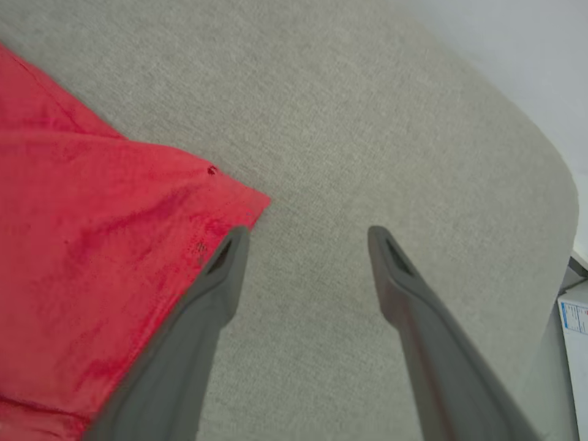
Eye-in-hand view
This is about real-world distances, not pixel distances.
> Kindly provide the distance between the point at column 235, row 411 and the point at column 87, row 204.
around 16.0cm
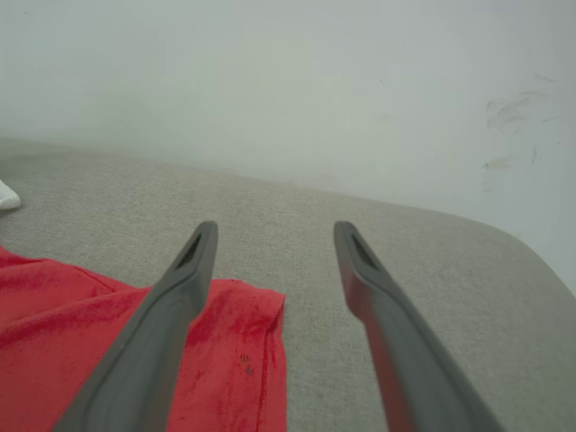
> Kindly provide the distance between the point at column 329, row 347 and the pale wall located at column 309, row 90.
around 41.1cm
